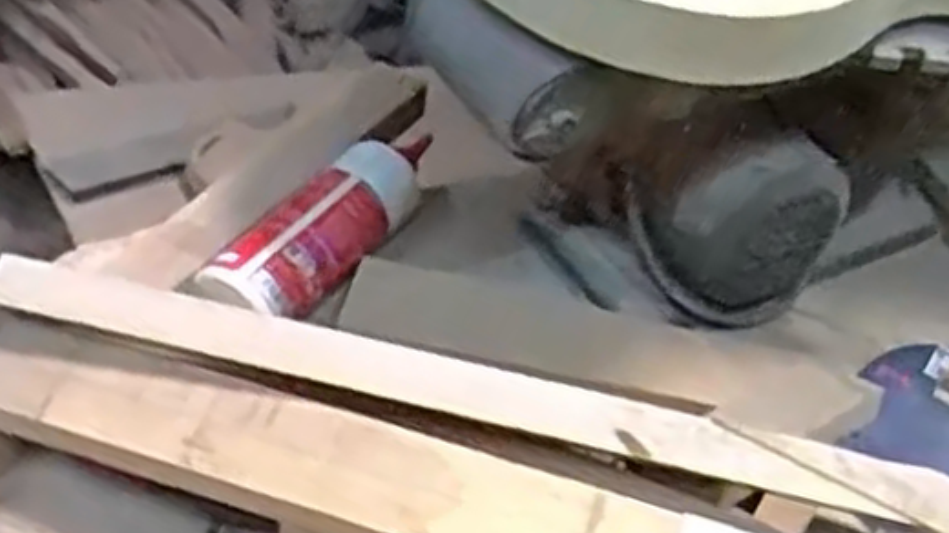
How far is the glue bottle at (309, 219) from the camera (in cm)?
88.3
